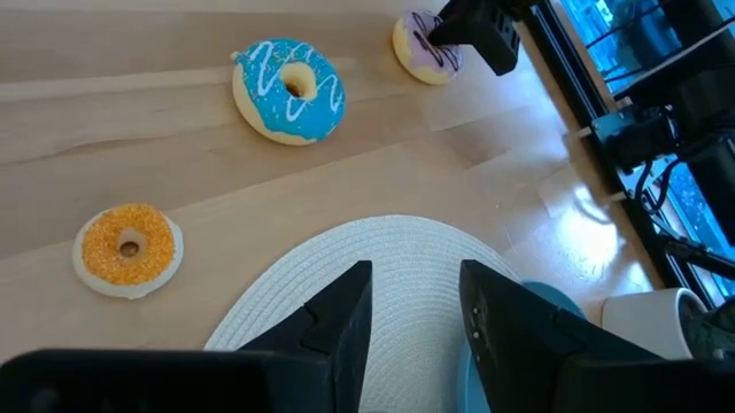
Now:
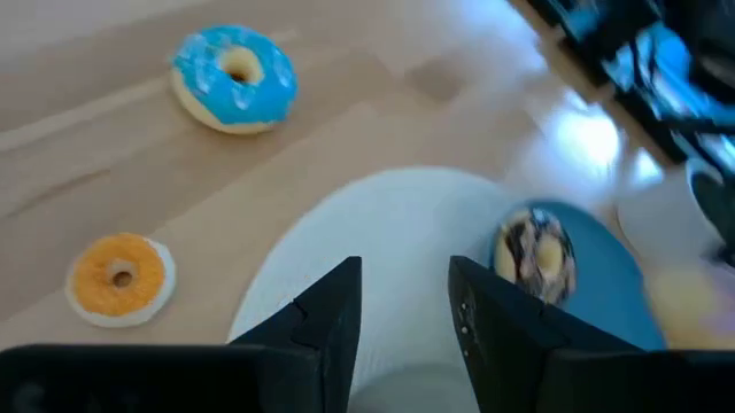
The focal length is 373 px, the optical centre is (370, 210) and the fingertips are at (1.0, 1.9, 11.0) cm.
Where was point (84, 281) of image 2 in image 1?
[94, 241]
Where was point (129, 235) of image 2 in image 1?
[148, 208]
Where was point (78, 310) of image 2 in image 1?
[79, 268]
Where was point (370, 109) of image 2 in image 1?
[402, 153]
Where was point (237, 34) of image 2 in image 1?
[303, 51]
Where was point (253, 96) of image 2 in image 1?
[302, 111]
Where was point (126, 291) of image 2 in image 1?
[132, 263]
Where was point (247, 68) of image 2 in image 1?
[304, 84]
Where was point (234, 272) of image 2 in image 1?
[236, 272]
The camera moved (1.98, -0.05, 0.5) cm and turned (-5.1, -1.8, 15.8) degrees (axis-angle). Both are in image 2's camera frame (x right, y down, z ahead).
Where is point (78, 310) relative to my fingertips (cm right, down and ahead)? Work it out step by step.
Same point in image 1: (79, 268)
Lens distortion: small
Without the rotation = (79, 268) rotated by (5.1, 1.8, -15.8) degrees = (123, 306)
Disparity in x = 123 - 78 = 45 px
Pixels from centre = 123 - 370 = -247 px
Depth = (focal length * move right - pixels from centre * move ahead) / disparity = (373 * 1.98 - (-247) * 0.5) / 45 = (738.54 - (-123.5)) / 45 = 862.04 / 45 = 19.2 cm
Right of the camera ≈ -15.3 cm
Down from the camera ≈ 5.2 cm
From the fingertips = (right, down, depth) - fingertips = (-15.3, 5.2, 19.2) - (1.0, 1.9, 11.0) = (-16.3, 3.3, 8.2) cm
If I closed now, would that point be between the fingertips? no
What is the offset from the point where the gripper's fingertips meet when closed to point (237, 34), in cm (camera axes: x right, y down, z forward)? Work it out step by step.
Same point in image 1: (303, 51)
Lens distortion: small
Without the rotation = (303, 51) rotated by (5.1, 1.8, -15.8) degrees = (266, 36)
Disparity in x = 266 - 237 = 29 px
Pixels from centre = 266 - 370 = -104 px
Depth = (focal length * move right - pixels from centre * move ahead) / disparity = (373 * 1.98 - (-104) * 0.5) / 29 = (738.54 - (-52)) / 29 = 790.54 / 29 = 27.3 cm
Right of the camera ≈ -9.9 cm
Down from the camera ≈ -13.0 cm
From the fingertips = (right, down, depth) - fingertips = (-9.9, -13.0, 27.3) - (1.0, 1.9, 11.0) = (-10.9, -14.9, 16.3) cm
If I closed now, would that point be between the fingertips? no
